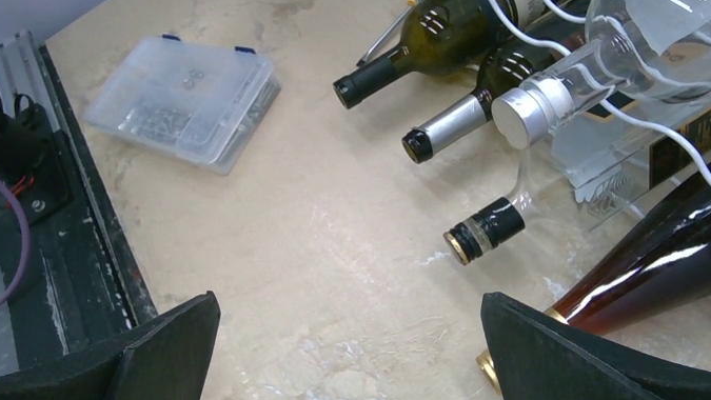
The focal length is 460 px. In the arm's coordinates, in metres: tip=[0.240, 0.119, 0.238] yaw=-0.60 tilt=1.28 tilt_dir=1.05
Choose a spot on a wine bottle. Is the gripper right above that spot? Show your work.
Wine bottle: at (452, 27)
Where the gripper would land: (428, 389)
Gap right in the image ≈ 0.056 m
Gap up in the image ≈ 0.292 m
Image right, in the arm's axes = (cos(yaw), sin(yaw)) = (cos(-0.60), sin(-0.60)) = (0.825, -0.565)
Image up, in the arm's axes = (-sin(yaw), cos(yaw)) = (0.565, 0.825)
Move = gap right * image right + gap up * image up = 0.056 * (0.825, -0.565) + 0.292 * (0.565, 0.825) = (0.211, 0.209) m
Goal = tip + move = (0.240, 0.119) + (0.211, 0.209) = (0.451, 0.328) m
Distance to move = sqrt(0.211^2 + 0.209^2) = 0.297 m
Lined up (within 0.02 m)? 0.297 >= 0.02, so no
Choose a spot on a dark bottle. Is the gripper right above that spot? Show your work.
Dark bottle: at (694, 248)
Where the gripper would land: (428, 389)
Gap right in the image ≈ 0.178 m
Gap up in the image ≈ 0.066 m
Image right, in the arm's axes = (cos(yaw), sin(yaw)) = (cos(-0.60), sin(-0.60)) = (0.825, -0.565)
Image up, in the arm's axes = (-sin(yaw), cos(yaw)) = (0.565, 0.825)
Move = gap right * image right + gap up * image up = 0.178 * (0.825, -0.565) + 0.066 * (0.565, 0.825) = (0.184, -0.046) m
Goal = tip + move = (0.240, 0.119) + (0.184, -0.046) = (0.424, 0.073) m
Distance to move = sqrt(0.184^2 + (-0.046)^2) = 0.190 m
Lined up (within 0.02 m)? 0.190 >= 0.02, so no
